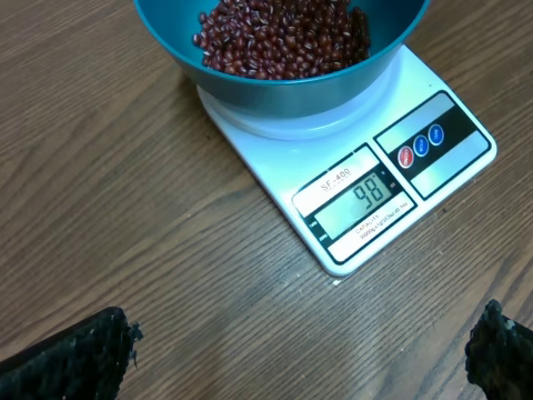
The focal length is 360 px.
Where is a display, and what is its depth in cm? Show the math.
Position in the image: (364, 196)
Edges: (322, 227), (383, 183)
Apparent size = sqrt((383 - 322)**2 + (227 - 183)**2) = 75 px
Actual size ~ 5.0 cm
Distance = focal length * actual size / apparent size = 360 * 5.0 / 75 = 24.0 cm
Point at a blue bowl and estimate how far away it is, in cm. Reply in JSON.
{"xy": [300, 98], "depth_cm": 18.8}
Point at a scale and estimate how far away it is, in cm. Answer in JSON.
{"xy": [384, 153], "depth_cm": 24.7}
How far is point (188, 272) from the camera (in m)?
0.24
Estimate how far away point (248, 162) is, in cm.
24.6
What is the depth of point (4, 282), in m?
0.24
